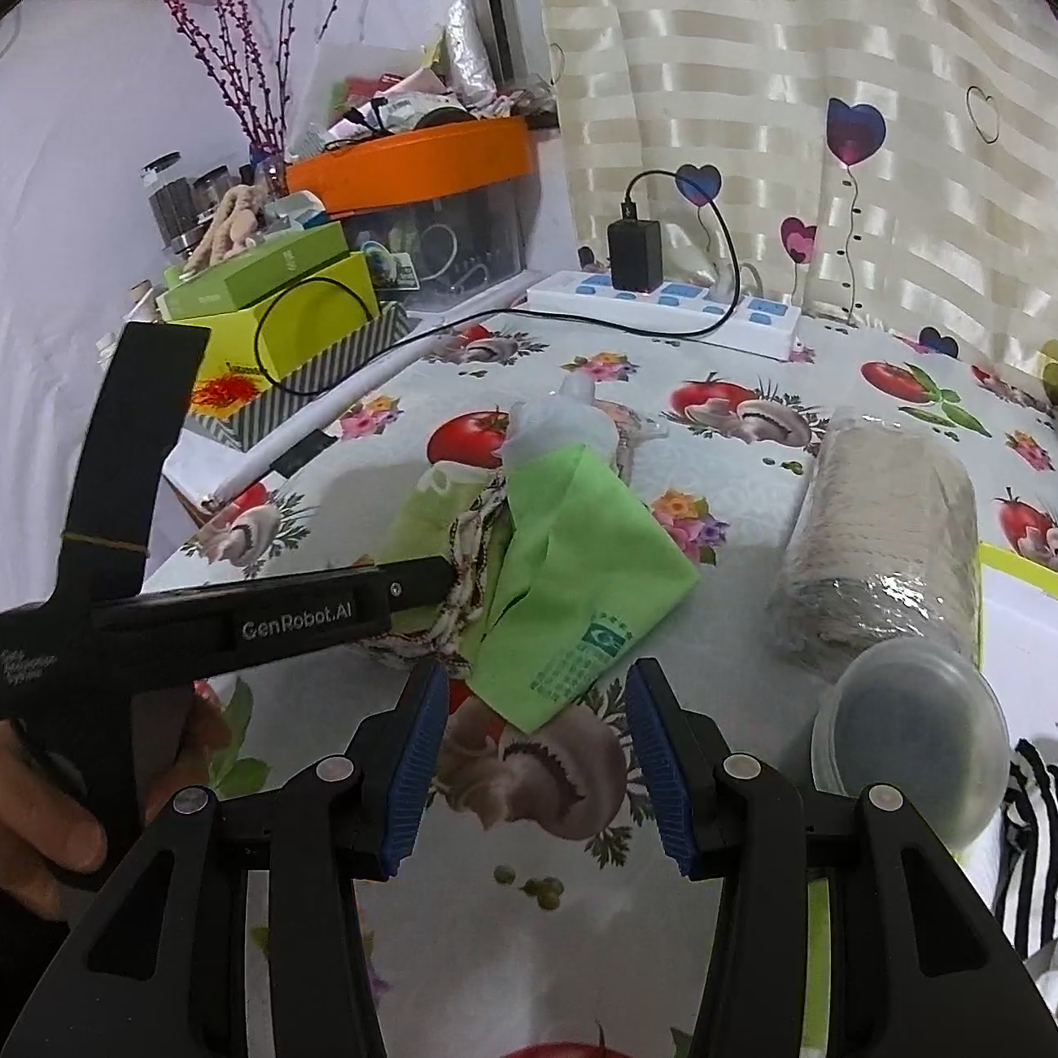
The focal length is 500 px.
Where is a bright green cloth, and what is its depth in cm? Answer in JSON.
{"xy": [592, 570], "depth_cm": 20.5}
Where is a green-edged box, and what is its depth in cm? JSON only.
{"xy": [248, 277], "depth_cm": 35.7}
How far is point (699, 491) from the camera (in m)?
0.261
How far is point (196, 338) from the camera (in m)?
0.108
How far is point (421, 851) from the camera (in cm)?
15.6
